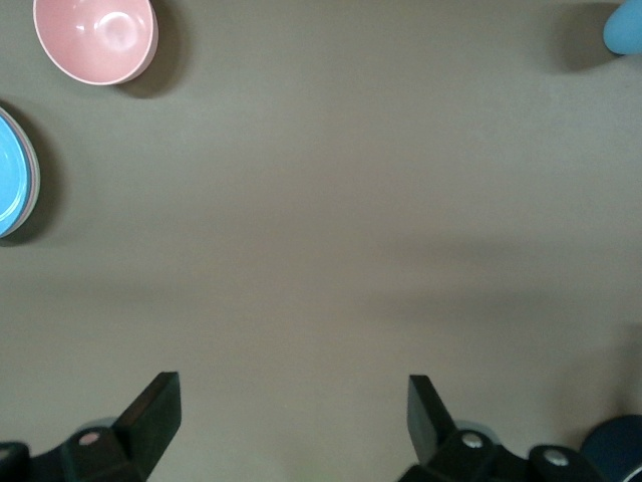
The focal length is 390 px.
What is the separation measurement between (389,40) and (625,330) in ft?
1.697

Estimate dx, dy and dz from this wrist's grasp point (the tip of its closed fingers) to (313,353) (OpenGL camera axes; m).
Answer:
(-0.004, -0.104, -0.407)

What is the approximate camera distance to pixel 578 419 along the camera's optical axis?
1.904 ft

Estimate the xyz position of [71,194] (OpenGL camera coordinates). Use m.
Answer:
(-0.348, 0.067, -0.532)

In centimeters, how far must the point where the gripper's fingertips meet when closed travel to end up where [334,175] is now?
38.0

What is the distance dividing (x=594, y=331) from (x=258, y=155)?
533 mm

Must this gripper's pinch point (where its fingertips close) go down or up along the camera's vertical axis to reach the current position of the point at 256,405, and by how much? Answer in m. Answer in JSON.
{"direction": "down", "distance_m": 0.189}

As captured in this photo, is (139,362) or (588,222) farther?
(139,362)

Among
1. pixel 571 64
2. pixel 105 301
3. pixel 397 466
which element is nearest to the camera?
pixel 571 64

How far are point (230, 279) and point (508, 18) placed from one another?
490 mm

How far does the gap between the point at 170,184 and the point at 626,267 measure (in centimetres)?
63.4

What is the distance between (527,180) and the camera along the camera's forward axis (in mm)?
509

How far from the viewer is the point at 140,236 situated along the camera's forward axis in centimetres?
54.0

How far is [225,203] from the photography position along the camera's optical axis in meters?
0.525

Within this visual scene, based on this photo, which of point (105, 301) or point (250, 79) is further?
point (105, 301)

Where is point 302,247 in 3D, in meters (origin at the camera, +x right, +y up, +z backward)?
(-0.029, -0.007, -0.535)

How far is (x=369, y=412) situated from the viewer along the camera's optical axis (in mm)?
589

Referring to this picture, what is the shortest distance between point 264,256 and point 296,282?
58mm

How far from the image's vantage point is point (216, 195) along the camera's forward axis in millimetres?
523

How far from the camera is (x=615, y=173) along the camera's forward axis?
0.503 meters

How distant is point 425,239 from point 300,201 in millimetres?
178

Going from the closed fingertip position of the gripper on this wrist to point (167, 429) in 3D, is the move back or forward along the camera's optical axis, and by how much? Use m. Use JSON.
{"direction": "back", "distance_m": 0.026}

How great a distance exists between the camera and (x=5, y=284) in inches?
22.15

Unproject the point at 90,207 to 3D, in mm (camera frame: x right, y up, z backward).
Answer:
(-323, 49, -534)

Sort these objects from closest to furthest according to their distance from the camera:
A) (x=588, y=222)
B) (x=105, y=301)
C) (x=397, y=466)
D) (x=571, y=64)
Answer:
(x=571, y=64)
(x=588, y=222)
(x=105, y=301)
(x=397, y=466)

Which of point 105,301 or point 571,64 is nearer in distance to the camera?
point 571,64

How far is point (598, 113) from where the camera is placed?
19.24 inches
